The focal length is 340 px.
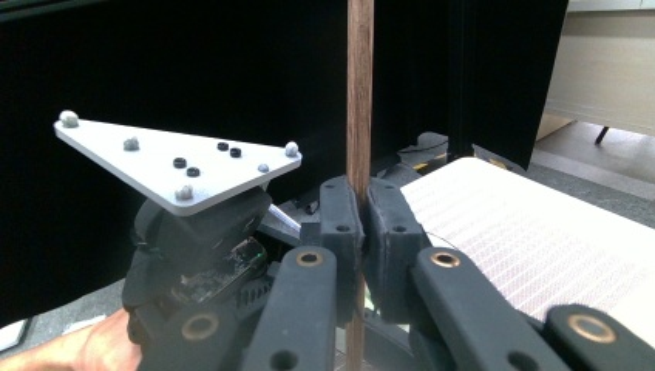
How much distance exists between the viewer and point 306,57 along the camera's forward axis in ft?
3.972

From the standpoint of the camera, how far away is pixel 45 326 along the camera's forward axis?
136.6cm

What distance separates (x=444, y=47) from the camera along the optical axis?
4.820 feet

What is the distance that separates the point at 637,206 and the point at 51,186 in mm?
2020

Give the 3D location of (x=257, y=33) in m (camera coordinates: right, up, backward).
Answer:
(-0.224, 0.495, -1.088)

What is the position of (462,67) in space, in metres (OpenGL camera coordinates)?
(0.572, 0.494, -1.397)

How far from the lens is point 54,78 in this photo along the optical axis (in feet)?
2.846

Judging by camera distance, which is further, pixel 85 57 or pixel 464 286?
pixel 85 57

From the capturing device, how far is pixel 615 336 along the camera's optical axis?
5.2 centimetres

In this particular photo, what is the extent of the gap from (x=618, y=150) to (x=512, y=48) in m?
0.886

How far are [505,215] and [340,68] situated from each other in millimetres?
999

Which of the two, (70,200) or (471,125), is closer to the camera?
(70,200)

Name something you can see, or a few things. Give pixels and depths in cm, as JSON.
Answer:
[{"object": "chopstick", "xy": [359, 93], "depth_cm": 9.6}]

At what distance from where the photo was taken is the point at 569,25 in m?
1.314

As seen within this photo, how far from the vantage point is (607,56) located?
124.8cm

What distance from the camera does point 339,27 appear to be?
4.013 ft

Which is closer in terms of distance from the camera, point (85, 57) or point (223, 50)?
point (85, 57)

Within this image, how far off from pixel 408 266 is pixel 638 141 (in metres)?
2.169
